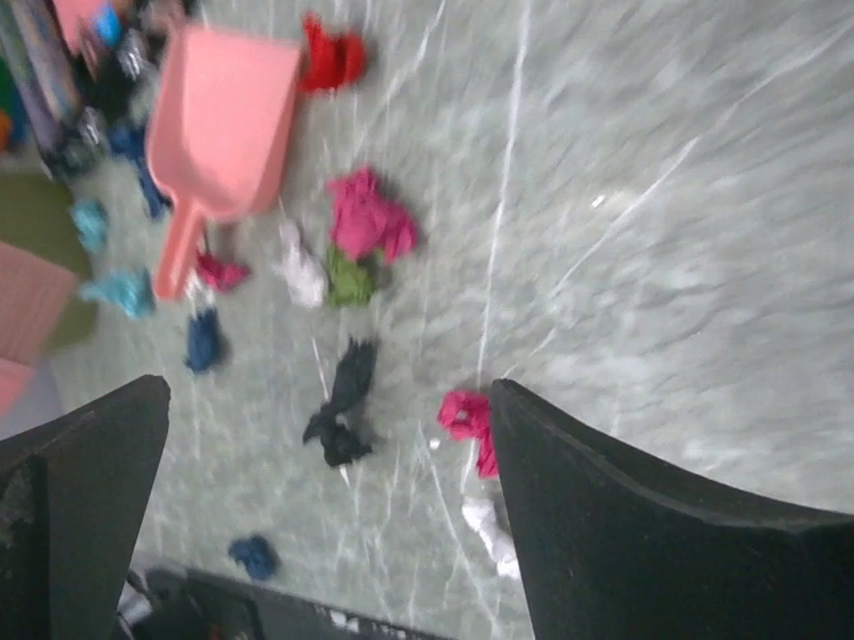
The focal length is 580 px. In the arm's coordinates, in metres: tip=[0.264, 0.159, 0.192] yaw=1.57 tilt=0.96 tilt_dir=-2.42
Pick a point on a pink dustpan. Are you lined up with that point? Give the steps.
Pink dustpan: at (230, 74)
Spot straight below the gripper: (596, 299)
Offset right in the image ≈ -0.271 m
Offset up in the image ≈ 0.136 m
Image right, in the arm's axes = (cos(yaw), sin(yaw)) = (cos(1.57), sin(1.57)) = (0.001, 1.000)
Image up, in the arm's axes = (-sin(yaw), cos(yaw)) = (-1.000, 0.001)
Move = offset right · image right + offset up · image up = -0.271 · (0.001, 1.000) + 0.136 · (-1.000, 0.001) = (-0.136, -0.271) m
Goal = tip + move = (0.264, 0.159) + (-0.136, -0.271) = (0.128, -0.112) m
Distance to move = √((-0.136)² + (-0.271)²) = 0.303 m
Lined up (within 0.02 m)? 0.303 ≥ 0.02, so no
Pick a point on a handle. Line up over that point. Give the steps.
Handle: at (186, 226)
Spot straight below the gripper: (596, 299)
Offset right in the image ≈ -0.297 m
Offset up in the image ≈ 0.026 m
Image right, in the arm's axes = (cos(yaw), sin(yaw)) = (cos(1.57), sin(1.57)) = (0.001, 1.000)
Image up, in the arm's axes = (-sin(yaw), cos(yaw)) = (-1.000, 0.001)
Move = offset right · image right + offset up · image up = -0.297 · (0.001, 1.000) + 0.026 · (-1.000, 0.001) = (-0.026, -0.297) m
Goal = tip + move = (0.264, 0.159) + (-0.026, -0.297) = (0.238, -0.138) m
Distance to move = √((-0.026)² + (-0.297)²) = 0.298 m
Lined up already (within 0.02 m)? 0.298 ≥ 0.02, so no
